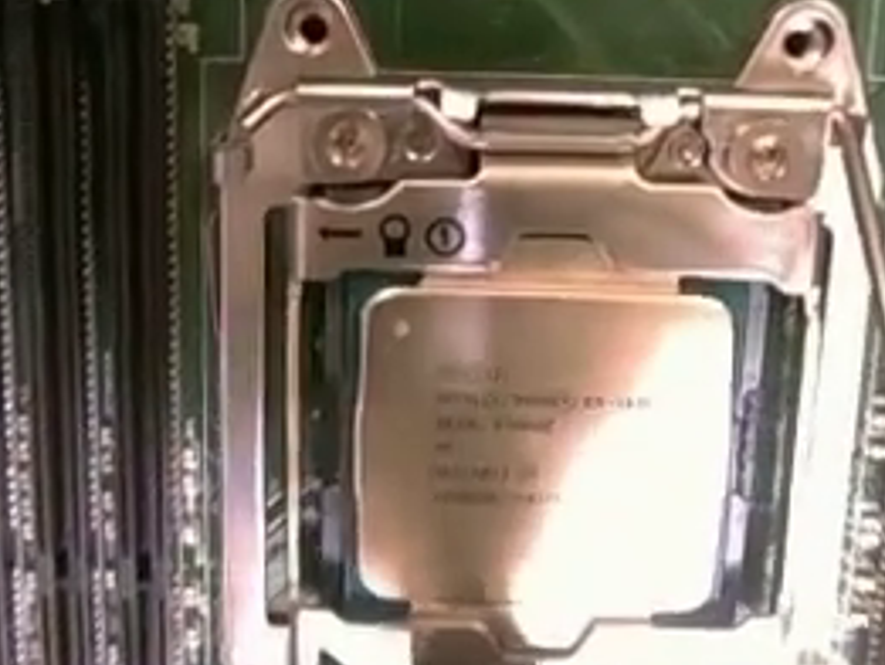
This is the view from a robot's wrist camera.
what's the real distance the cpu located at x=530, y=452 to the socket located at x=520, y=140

~3.6 cm

